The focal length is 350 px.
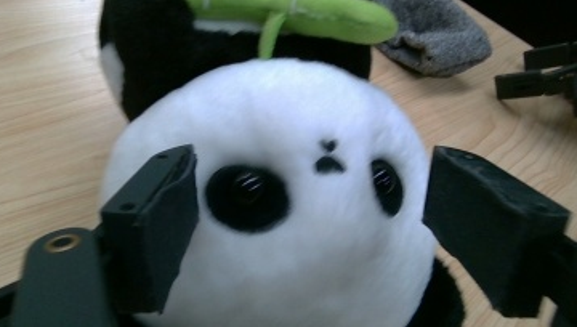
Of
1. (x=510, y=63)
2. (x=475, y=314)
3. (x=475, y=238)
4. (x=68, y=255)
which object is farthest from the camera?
(x=510, y=63)

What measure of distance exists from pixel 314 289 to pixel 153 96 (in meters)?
0.101

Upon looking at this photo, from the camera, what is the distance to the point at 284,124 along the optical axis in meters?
0.121

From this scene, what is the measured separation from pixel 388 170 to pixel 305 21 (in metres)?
0.066

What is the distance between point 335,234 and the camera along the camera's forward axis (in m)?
0.119

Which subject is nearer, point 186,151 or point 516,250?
point 516,250

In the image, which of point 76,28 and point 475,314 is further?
point 76,28

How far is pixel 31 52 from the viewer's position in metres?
0.250

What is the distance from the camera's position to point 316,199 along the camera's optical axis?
12.0 cm

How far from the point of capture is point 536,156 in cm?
31.2

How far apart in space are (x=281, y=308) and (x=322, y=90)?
0.079 metres

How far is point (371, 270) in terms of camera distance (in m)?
0.125

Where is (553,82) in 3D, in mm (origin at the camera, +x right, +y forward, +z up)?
(230, 308, 70)

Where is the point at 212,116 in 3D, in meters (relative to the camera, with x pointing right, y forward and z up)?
(-0.027, 0.121, 0.016)

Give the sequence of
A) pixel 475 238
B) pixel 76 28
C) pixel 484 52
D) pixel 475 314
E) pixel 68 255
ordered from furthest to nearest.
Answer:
pixel 484 52 > pixel 76 28 > pixel 475 314 > pixel 475 238 > pixel 68 255

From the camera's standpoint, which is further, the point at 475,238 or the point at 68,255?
the point at 475,238

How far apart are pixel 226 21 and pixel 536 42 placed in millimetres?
592

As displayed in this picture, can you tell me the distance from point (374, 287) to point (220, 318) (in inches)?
2.20

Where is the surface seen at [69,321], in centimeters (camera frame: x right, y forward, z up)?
(-3.0, 4.6, -2.2)

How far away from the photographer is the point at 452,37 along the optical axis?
320 millimetres

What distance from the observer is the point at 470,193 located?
0.080 metres

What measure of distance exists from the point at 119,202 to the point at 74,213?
0.146 m

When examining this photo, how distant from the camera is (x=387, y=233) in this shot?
0.128 meters
